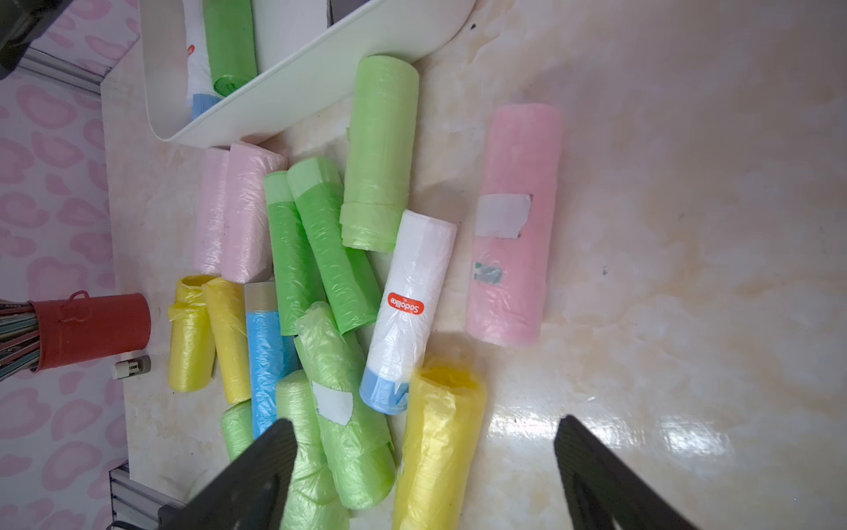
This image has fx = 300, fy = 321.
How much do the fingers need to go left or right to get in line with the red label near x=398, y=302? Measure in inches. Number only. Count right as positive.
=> -0.7
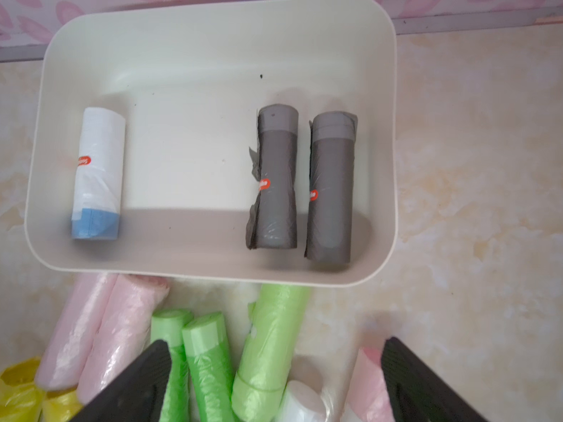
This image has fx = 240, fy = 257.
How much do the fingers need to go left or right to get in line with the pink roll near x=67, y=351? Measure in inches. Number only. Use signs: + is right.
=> -8.8
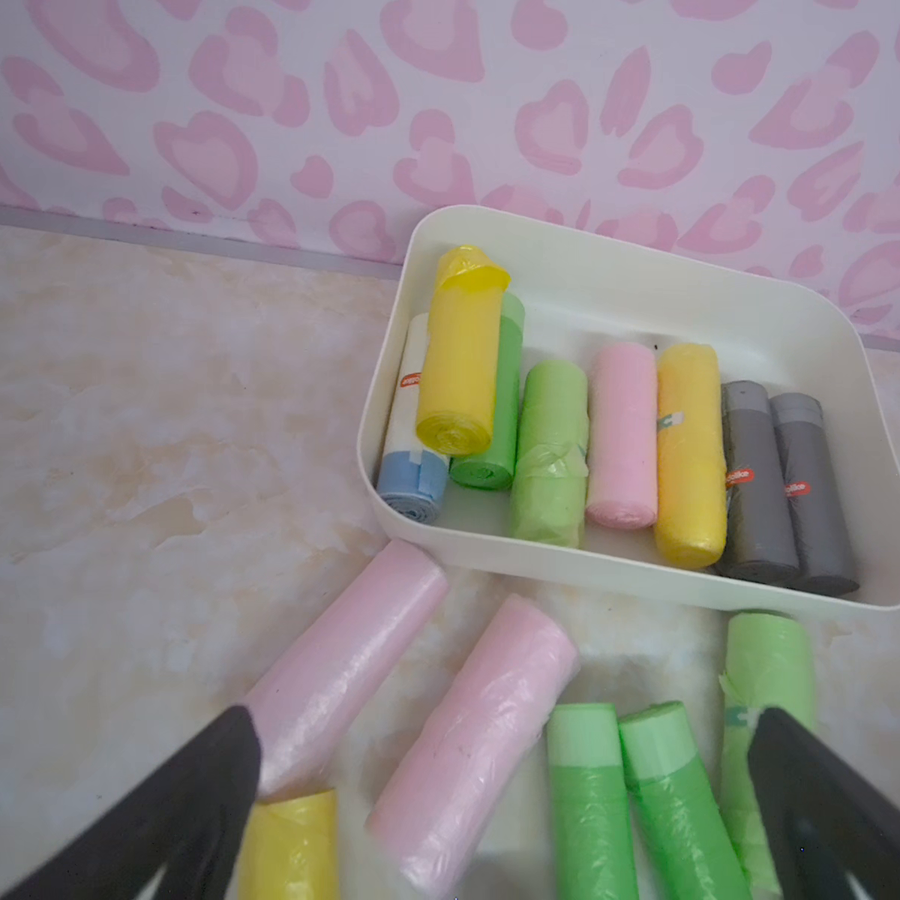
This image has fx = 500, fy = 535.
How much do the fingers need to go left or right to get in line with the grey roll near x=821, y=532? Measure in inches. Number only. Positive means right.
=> +8.8
